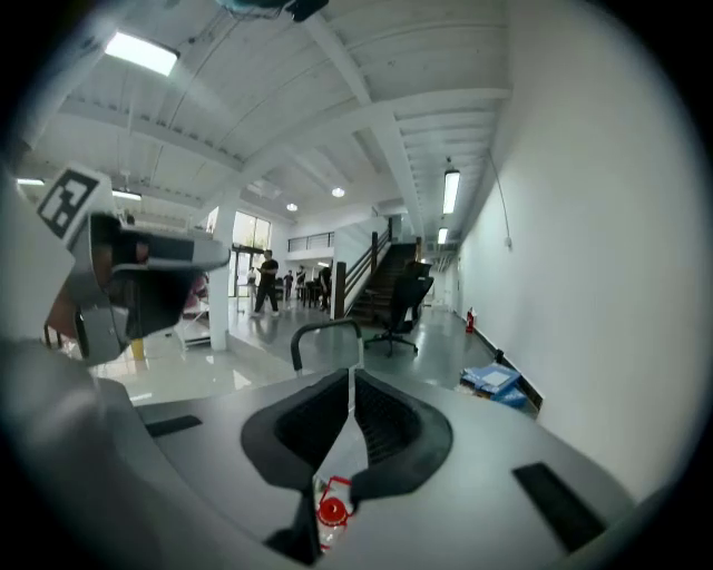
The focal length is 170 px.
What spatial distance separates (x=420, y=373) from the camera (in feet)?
4.440

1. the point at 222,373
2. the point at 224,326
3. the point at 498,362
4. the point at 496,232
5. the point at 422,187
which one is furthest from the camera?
the point at 422,187

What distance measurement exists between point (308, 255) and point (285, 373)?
3.959 meters

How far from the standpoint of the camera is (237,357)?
1869mm

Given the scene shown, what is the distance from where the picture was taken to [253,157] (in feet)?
5.564

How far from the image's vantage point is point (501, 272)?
1.593 metres

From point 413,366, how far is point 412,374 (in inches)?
6.09

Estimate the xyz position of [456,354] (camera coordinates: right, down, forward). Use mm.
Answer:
(1177, 786, 1716)

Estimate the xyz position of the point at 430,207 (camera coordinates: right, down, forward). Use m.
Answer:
(1.533, -1.626, 3.072)

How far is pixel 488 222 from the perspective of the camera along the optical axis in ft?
6.309

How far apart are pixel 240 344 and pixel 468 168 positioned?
3.951m

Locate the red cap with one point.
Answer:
(331, 509)

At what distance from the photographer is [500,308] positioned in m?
1.595

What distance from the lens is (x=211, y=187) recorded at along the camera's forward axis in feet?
6.699

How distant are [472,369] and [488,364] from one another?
18.75 inches

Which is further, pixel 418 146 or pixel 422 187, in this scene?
pixel 422 187

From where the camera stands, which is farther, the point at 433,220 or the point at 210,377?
the point at 433,220

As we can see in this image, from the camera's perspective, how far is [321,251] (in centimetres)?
488.7
